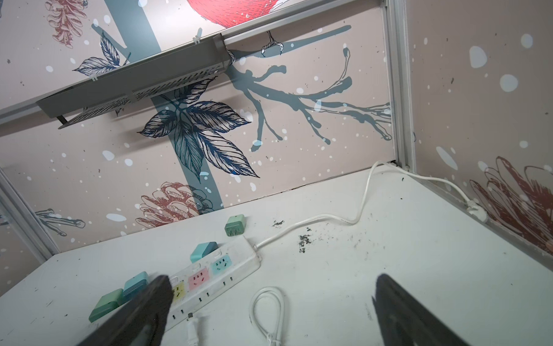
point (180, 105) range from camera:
58.4 cm
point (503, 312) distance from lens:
23.2 cm
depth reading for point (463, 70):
35.0 cm
